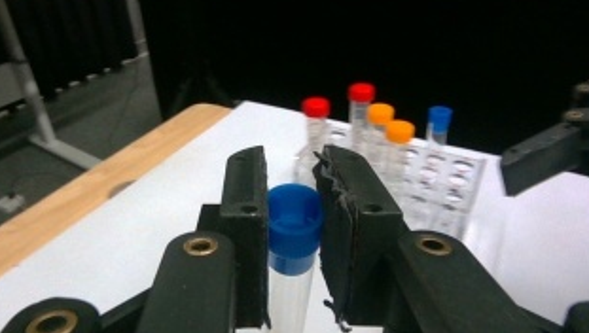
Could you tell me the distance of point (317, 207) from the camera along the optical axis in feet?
0.31

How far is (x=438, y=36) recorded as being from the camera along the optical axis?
89.1 cm

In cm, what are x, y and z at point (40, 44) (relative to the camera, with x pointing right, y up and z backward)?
(-127.6, 61.7, -194.0)

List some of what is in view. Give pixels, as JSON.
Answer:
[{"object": "blue-capped tube", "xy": [288, 297]}]

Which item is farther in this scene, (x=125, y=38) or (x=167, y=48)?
(x=125, y=38)

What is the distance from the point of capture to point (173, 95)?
1541 mm

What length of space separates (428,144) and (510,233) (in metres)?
0.12

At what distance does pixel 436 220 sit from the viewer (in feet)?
1.16

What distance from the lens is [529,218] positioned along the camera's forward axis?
0.43 m

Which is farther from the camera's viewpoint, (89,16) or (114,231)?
(89,16)

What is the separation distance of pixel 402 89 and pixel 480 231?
633mm

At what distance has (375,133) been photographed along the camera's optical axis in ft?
1.21

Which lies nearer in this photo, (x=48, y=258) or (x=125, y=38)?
(x=48, y=258)

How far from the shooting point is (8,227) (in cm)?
42.8

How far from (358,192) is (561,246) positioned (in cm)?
39.7

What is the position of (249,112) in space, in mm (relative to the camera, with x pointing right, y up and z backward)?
(-70, 82, -620)

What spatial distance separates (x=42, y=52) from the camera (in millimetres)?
1959

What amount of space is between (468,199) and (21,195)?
5.116 ft
